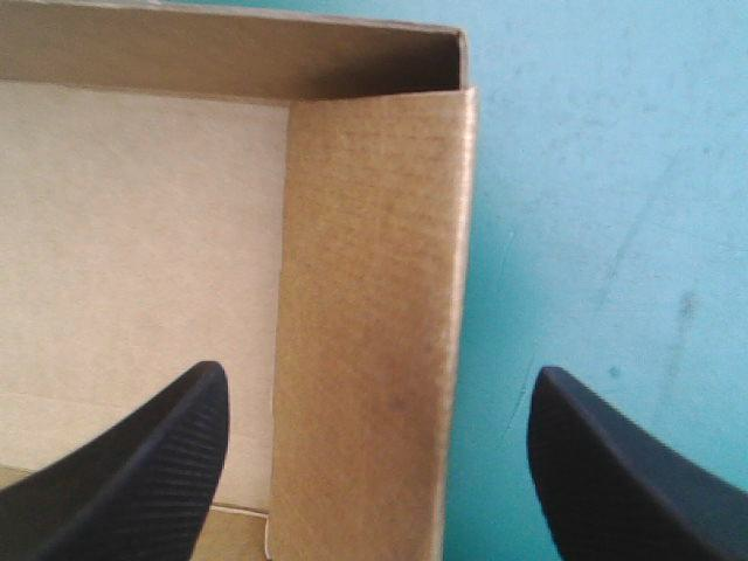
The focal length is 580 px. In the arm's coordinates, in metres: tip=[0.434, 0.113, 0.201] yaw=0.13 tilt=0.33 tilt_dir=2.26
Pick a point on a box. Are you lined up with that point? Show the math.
Box: pixel (237, 186)
Going straight down, the gripper lands at: (426, 310)
Offset right in the picture ≈ -0.079 m
Offset up in the picture ≈ 0.050 m
Picture right, in the arm's axes = (cos(yaw), sin(yaw)) = (cos(0.13), sin(0.13)) = (0.992, 0.130)
Picture up, in the arm's axes = (-sin(yaw), cos(yaw)) = (-0.130, 0.992)
Move = offset right × picture right + offset up × picture up = -0.079 × (0.992, 0.130) + 0.050 × (-0.130, 0.992) = (-0.085, 0.039) m
Target = tip + move = (0.434, 0.113) + (-0.085, 0.039) = (0.349, 0.152) m
Distance to move = √((-0.085)² + 0.039²) = 0.094 m
Lined up (within 0.02 m)? 0.094 ≥ 0.02, so no
